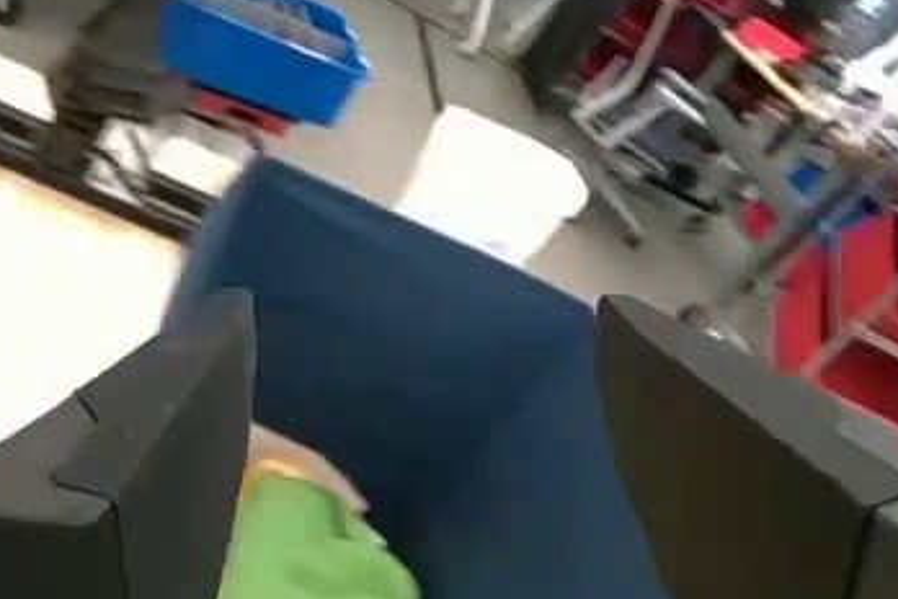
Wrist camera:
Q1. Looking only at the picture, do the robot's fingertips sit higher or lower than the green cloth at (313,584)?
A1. Higher.

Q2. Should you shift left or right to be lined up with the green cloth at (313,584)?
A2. left

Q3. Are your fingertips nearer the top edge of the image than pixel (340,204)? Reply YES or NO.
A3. NO.

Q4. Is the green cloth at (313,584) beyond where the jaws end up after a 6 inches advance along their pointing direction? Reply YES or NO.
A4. YES.

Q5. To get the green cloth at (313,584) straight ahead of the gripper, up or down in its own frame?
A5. Down.

